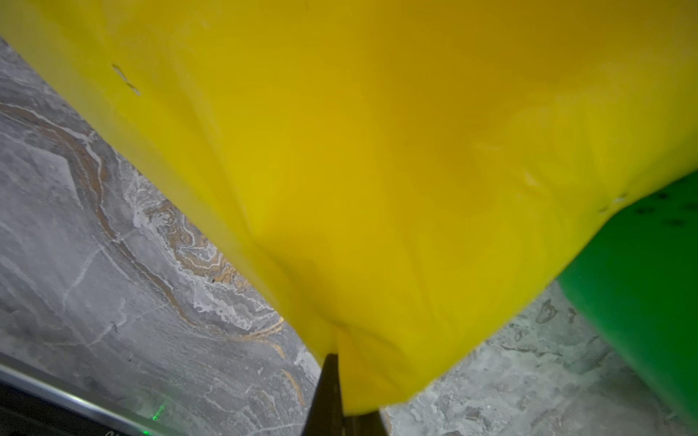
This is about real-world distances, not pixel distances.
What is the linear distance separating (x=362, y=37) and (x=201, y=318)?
0.156m

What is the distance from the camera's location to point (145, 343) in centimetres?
13.9

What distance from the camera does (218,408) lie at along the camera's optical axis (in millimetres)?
156

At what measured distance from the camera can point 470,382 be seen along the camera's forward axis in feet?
0.546

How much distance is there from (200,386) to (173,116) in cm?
14.5

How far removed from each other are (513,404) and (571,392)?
0.044 m

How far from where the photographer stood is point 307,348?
5.85 inches

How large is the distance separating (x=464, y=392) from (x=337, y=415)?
0.490 ft

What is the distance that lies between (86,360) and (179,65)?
0.528 ft

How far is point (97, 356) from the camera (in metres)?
0.139

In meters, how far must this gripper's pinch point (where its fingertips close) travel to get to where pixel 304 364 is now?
0.069

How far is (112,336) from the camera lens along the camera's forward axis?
13.6 cm

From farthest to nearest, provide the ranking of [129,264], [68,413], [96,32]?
[68,413] → [129,264] → [96,32]

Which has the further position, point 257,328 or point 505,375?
point 505,375

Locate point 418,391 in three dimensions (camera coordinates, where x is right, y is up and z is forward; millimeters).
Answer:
(49, -106, 162)

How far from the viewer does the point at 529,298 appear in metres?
0.150

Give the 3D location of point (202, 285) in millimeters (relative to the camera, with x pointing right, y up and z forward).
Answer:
(-77, -33, 132)

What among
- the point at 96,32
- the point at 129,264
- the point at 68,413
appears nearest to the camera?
the point at 96,32

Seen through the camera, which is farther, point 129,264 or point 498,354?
point 498,354

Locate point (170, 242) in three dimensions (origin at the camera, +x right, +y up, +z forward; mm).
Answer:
(-88, -10, 124)

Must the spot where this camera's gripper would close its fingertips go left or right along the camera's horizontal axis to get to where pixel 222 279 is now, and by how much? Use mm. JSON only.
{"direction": "left", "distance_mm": 66}

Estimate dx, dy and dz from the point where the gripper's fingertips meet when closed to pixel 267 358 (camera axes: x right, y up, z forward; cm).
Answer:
(-4.7, -2.7, 5.3)

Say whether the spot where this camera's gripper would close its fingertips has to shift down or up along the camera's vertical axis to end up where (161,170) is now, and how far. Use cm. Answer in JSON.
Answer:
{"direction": "up", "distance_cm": 7.3}

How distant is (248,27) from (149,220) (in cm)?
9.6

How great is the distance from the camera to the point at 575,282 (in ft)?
0.456

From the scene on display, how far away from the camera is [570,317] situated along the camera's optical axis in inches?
6.18

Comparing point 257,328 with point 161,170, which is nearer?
point 161,170
